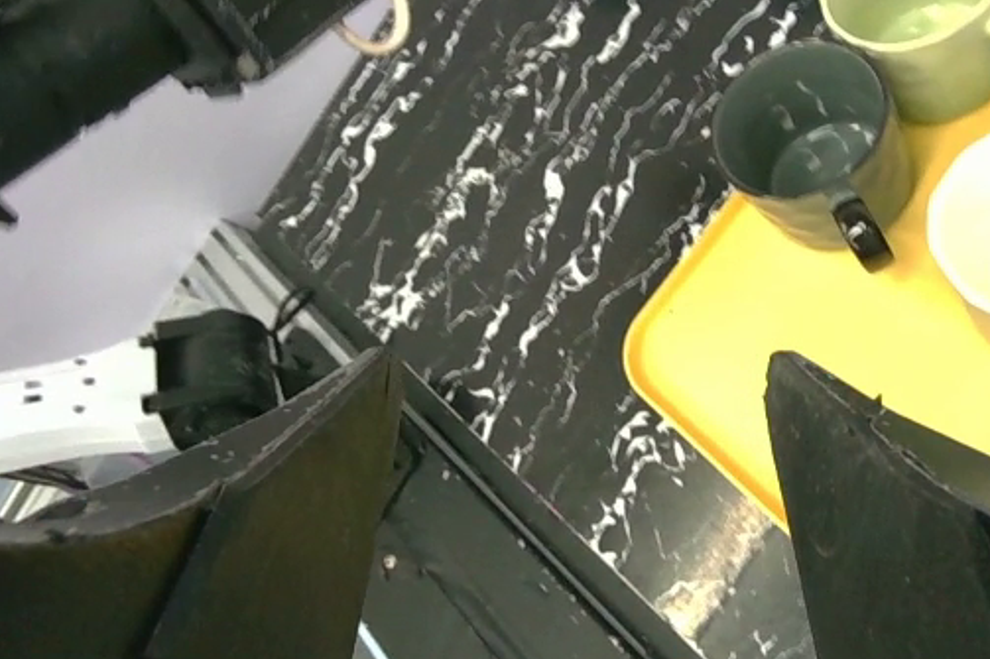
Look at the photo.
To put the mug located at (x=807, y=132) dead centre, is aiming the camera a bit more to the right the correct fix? yes
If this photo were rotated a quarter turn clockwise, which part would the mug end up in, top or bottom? bottom
